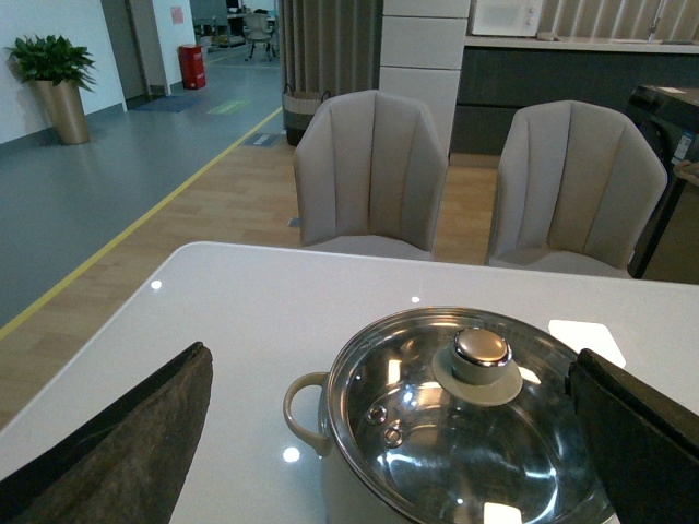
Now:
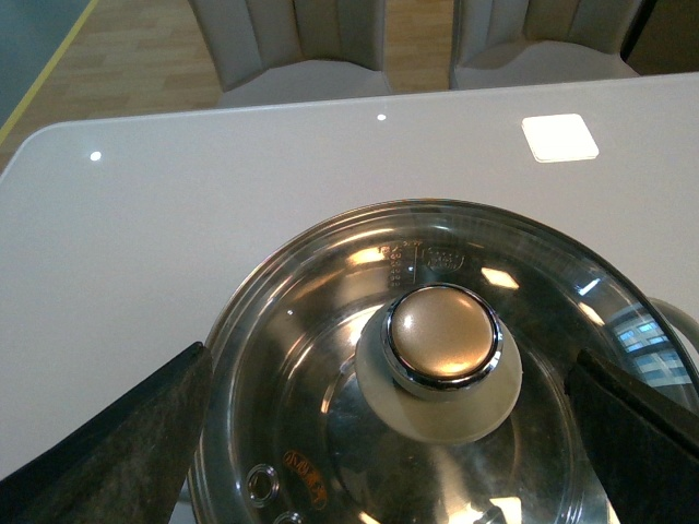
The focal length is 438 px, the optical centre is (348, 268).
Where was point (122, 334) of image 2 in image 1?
[233, 381]
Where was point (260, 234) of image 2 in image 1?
[340, 334]
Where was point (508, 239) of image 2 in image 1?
[520, 338]
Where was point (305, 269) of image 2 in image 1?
[398, 331]
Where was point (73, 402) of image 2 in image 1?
hidden
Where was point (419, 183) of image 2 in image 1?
hidden
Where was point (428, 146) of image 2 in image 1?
[468, 299]
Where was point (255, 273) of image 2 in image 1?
[366, 327]
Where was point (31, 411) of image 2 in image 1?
hidden
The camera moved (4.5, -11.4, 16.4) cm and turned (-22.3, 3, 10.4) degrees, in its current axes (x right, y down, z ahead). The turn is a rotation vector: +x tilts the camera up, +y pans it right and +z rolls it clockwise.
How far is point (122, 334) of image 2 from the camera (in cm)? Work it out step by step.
Same point in image 1: (233, 381)
Lens distortion: small
With the camera's turn undone = (233, 381) rotated by (22.3, -3, -10.4) degrees = (219, 230)
Shift in y = 230 - 334 = -104 px
Pixels from centre = 230 - 268 = -38 px
Depth = (focal length · move down - pixels from centre · move ahead) / shift = (438 · (-11.4) - (-38) · 16.4) / (-104) = (-4993.2 - (-623.2)) / (-104) = -4370 / (-104) = 42.0 cm
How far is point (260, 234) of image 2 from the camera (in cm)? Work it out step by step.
Same point in image 1: (340, 334)
Lens distortion: small
With the camera's turn undone = (340, 334) rotated by (22.3, -3, -10.4) degrees = (313, 164)
Shift in y = 164 - 234 = -70 px
Pixels from centre = 164 - 268 = -104 px
Depth = (focal length · move down - pixels from centre · move ahead) / shift = (438 · (-11.4) - (-104) · 16.4) / (-70) = (-4993.2 - (-1705.6)) / (-70) = -3287.6 / (-70) = 47.0 cm
